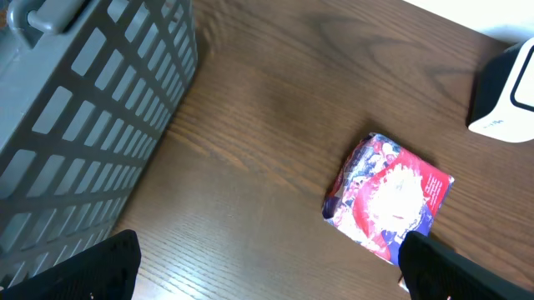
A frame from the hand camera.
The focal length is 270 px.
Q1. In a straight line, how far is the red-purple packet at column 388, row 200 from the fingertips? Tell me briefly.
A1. About 10.6 inches from the red-purple packet at column 388, row 200.

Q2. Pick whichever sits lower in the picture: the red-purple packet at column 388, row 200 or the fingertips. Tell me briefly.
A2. The fingertips are lower in the picture.

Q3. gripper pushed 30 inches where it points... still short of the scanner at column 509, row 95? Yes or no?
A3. no

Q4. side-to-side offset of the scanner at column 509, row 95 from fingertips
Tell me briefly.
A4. That's 12.4 inches right.

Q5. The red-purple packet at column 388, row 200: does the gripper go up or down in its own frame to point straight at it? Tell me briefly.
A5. Go down.

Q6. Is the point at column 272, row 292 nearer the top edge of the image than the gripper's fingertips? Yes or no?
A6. No.

